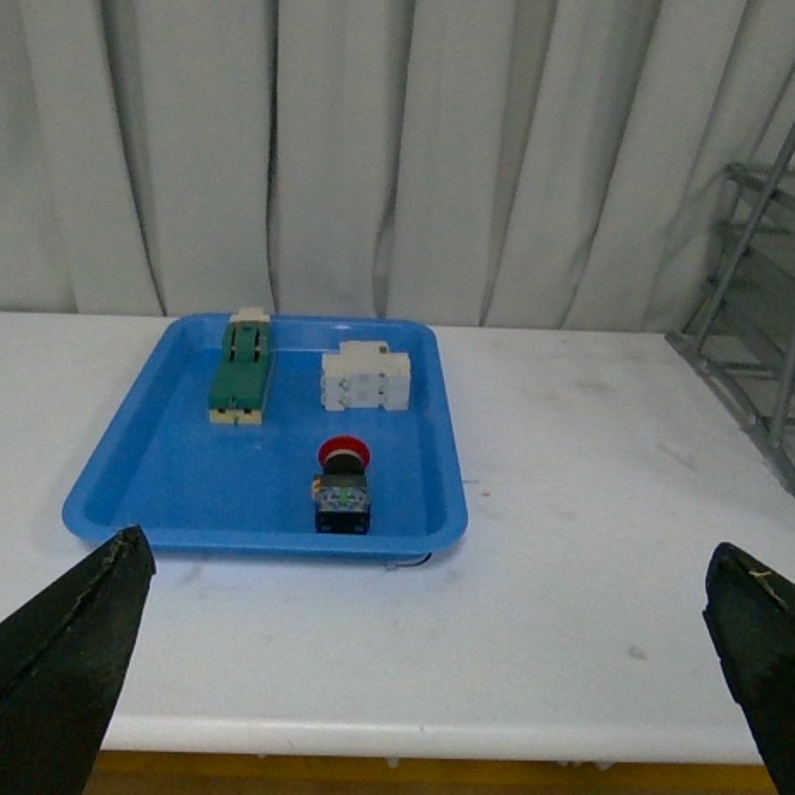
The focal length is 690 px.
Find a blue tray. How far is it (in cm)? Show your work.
Pixel: (205, 486)
Edges: (109, 428), (453, 443)
Size in the image = sqrt((453 - 109)^2 + (443 - 428)^2) = 344 px
True size: about 25.9 cm
Distance = focal length * true size / size in the image = 690 * 25.9 / 344 = 52.0 cm
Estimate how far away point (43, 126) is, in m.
0.605
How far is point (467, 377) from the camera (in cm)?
66.2
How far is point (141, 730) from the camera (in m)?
0.350
